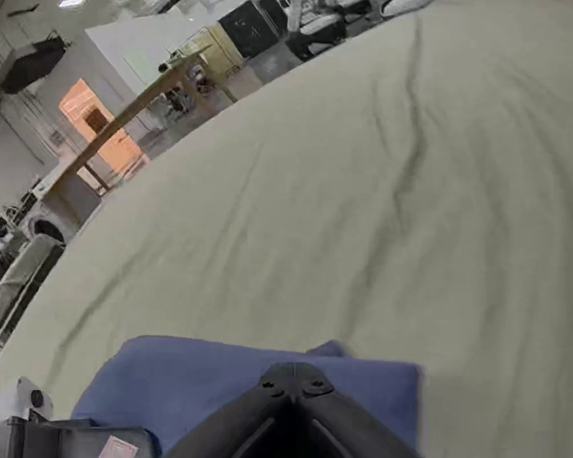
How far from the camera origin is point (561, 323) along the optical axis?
11.7 cm

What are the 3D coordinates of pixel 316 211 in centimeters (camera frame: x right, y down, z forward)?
(2.8, -1.6, 30.5)

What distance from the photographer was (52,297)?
74.1 centimetres

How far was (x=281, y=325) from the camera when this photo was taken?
0.228m

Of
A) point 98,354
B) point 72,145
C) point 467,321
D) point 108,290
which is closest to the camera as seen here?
point 467,321

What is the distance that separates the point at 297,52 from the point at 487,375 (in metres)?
3.908

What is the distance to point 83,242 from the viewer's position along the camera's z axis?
0.971 meters

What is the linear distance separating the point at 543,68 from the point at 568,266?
26.5 centimetres

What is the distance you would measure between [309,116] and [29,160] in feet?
28.356

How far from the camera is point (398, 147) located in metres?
0.304

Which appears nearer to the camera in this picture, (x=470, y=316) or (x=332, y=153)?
(x=470, y=316)

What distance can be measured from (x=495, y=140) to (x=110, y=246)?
73.6cm

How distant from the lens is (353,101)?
45.8cm

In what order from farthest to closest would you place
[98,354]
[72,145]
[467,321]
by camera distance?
[72,145] > [98,354] > [467,321]

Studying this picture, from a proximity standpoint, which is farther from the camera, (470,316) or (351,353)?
(351,353)

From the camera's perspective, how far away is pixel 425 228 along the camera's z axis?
0.215 metres

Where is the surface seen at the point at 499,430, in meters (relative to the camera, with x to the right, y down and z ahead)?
(0.094, 0.090, 0.105)

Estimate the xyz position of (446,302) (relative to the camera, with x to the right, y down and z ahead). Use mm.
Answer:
(92, 43, 168)

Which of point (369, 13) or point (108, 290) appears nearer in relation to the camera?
point (108, 290)

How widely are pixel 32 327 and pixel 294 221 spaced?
83.4 cm

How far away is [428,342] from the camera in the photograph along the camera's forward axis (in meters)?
0.158

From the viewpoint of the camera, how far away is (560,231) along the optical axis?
147mm

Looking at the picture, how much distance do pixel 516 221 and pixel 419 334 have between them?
0.097 meters
